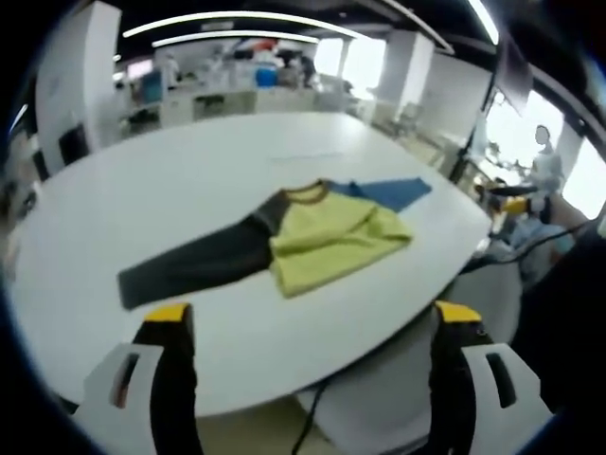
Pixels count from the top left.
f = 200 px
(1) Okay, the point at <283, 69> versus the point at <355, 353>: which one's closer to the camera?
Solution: the point at <355, 353>
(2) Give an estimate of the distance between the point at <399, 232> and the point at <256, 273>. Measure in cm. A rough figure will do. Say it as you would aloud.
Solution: thirty-two centimetres
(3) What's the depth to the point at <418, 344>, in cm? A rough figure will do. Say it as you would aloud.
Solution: twenty-six centimetres
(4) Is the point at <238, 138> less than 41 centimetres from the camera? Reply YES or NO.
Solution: NO
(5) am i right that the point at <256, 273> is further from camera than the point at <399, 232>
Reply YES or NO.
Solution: NO
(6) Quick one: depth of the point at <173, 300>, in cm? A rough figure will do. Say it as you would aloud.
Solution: twenty-six centimetres
